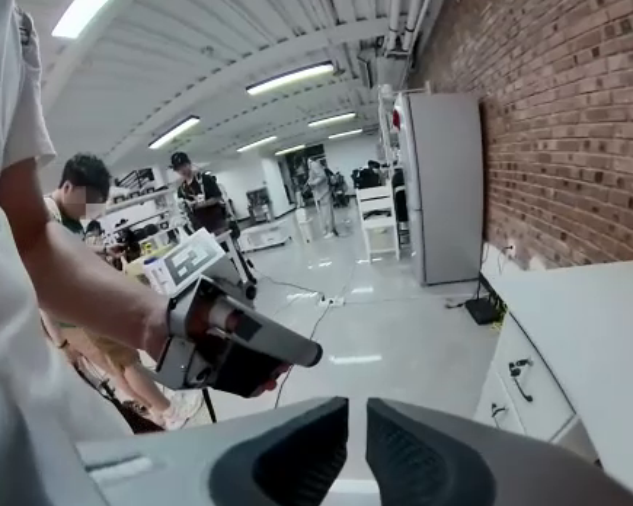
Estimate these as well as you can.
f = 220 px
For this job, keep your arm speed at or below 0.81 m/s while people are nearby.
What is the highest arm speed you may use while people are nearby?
The highest arm speed allowed is 0.81 m/s.
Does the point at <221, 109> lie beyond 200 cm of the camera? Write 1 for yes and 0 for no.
1
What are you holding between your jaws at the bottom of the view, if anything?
Nothing is held between the jaws.
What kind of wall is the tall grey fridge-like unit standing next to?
A brick wall.
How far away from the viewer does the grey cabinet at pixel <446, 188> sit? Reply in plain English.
Estimated at 146 cm.
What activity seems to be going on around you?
Someone seems to be handling or testing a hand-held gripper device in a shared workspace.
